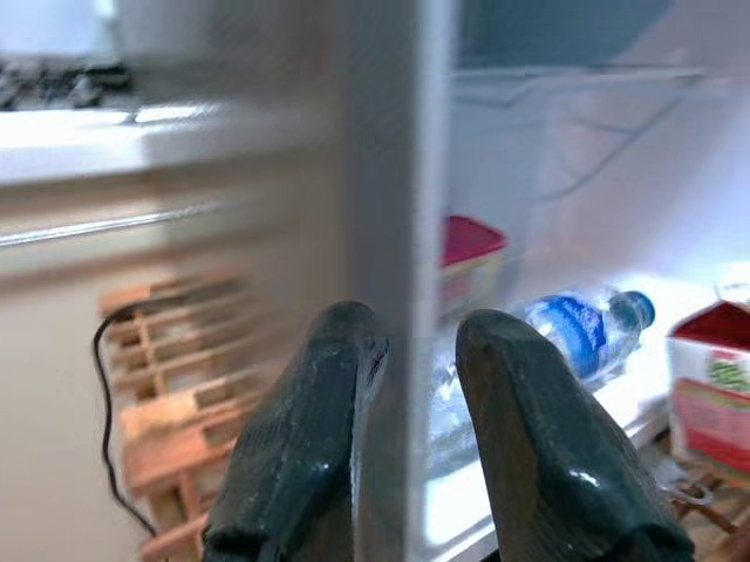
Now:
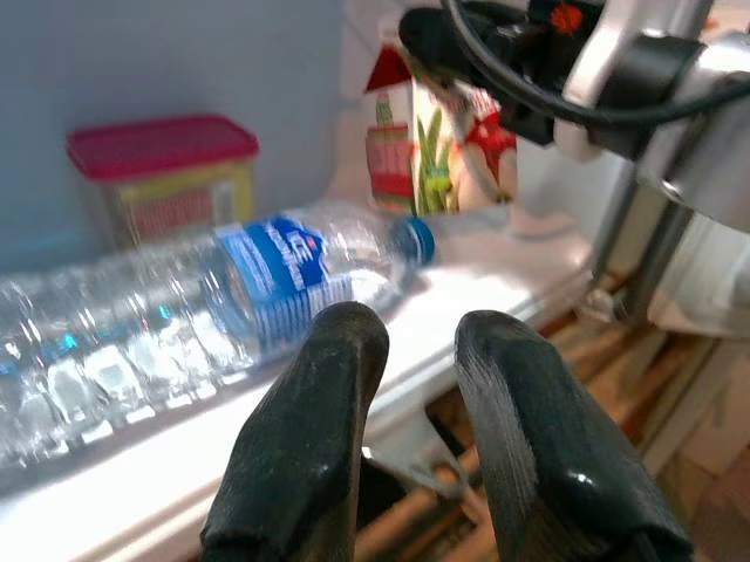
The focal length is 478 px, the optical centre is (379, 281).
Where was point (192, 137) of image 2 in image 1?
[462, 236]
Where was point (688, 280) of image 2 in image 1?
out of view
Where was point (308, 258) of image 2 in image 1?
[596, 327]
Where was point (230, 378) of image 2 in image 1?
hidden
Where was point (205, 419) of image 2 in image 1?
hidden
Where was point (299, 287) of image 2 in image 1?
[593, 348]
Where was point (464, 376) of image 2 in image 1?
on the gripper
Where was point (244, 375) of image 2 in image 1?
hidden
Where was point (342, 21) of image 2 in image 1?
[546, 142]
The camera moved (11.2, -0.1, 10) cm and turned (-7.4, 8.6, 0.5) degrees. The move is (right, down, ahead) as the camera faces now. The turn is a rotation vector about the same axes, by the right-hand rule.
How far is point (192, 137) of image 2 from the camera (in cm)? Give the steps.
Match in image 1: (462, 236)
Lens distortion: small
Corrected for the turn = (462, 236) rotated by (7.4, -8.6, -0.5) degrees = (390, 173)
Shift in x = 390 − 192 = 198 px
Pixels from centre = 390 − 379 = 11 px
Depth = (focal length × move right − pixels from centre × move ahead) ÷ shift = (478 × 11.2 − 11 × 10) ÷ 198 = (5353.6 − 110) ÷ 198 = 5243.6 ÷ 198 = 26.5 cm
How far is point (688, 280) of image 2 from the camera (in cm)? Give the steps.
Match in image 1: out of view, so can't triangulate
Estimated depth ≈ 28.7 cm
